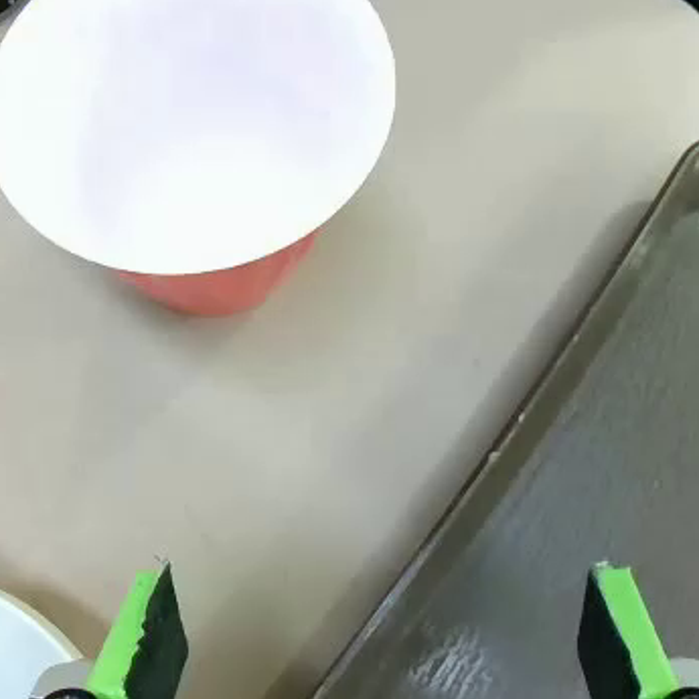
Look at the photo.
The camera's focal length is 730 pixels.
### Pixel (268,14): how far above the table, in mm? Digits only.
100

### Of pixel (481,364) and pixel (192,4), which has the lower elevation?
pixel (481,364)

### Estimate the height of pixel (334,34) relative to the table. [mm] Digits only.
104

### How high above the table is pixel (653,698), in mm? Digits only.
143

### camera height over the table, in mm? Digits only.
250

